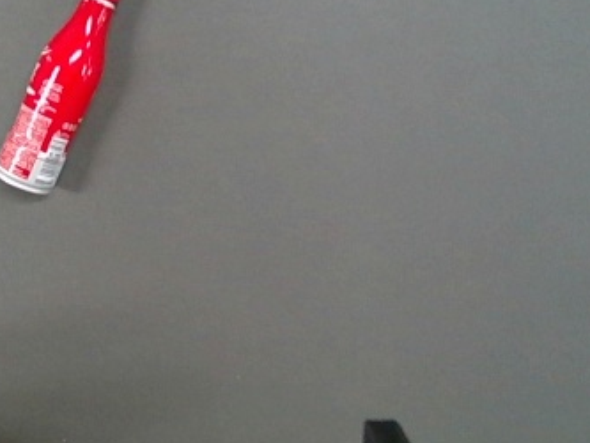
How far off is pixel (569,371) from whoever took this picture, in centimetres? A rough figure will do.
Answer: about 69 centimetres
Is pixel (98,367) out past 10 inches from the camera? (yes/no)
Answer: yes
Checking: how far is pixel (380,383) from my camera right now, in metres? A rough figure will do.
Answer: about 0.67 metres
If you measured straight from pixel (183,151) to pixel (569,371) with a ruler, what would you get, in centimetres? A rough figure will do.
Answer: about 42 centimetres
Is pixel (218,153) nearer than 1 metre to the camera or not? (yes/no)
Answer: yes
